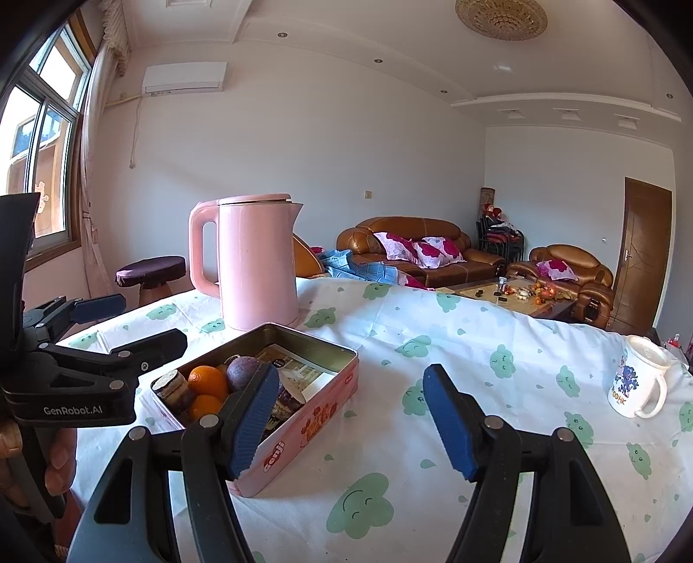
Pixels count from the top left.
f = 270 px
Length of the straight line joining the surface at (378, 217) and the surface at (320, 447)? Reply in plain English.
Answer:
~3.09 m
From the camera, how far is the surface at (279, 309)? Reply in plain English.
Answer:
I'd estimate 0.43 m.
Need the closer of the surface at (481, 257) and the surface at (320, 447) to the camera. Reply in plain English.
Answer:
The surface at (320, 447) is nearer.
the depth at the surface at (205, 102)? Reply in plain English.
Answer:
Close to 1.70 m.
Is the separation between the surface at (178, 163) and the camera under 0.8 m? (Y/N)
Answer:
N
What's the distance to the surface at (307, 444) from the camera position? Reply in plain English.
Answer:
0.23 m, roughly.
